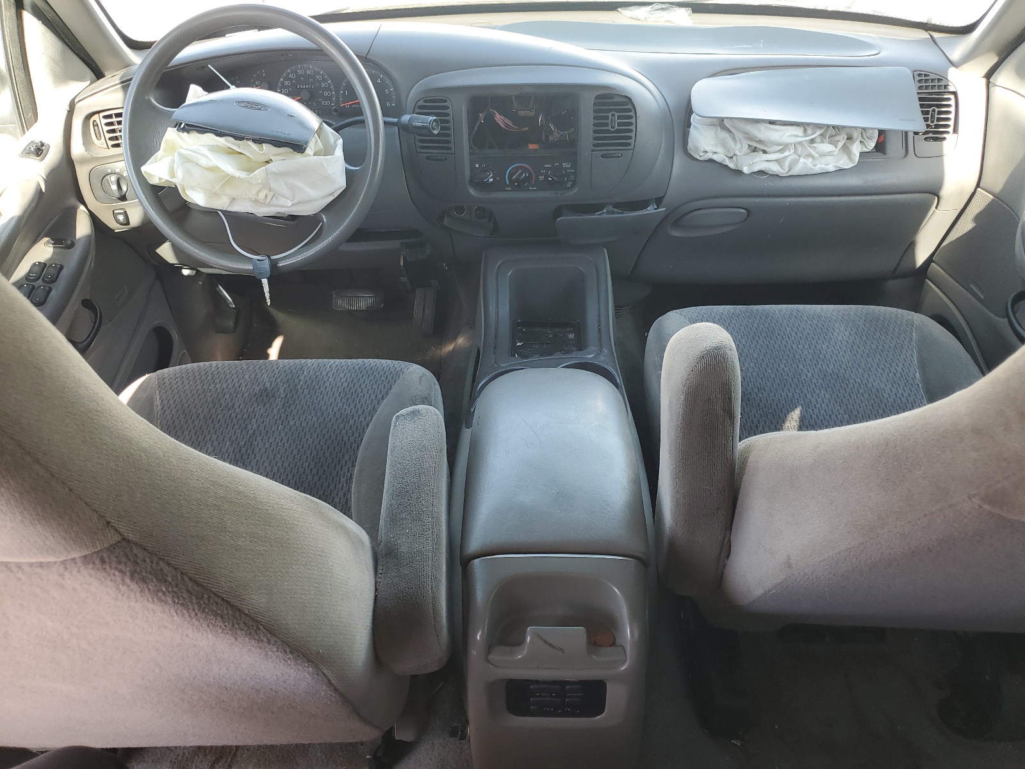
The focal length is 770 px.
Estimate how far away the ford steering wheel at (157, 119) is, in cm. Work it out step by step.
Endpoints: (259, 5), (259, 278)
Actual size ~ 40.5 cm
Apparent size = 278 - 5 = 273 px
Distance = focal length * actual size / apparent size = 770 * 40.5 / 273 = 114.2 cm
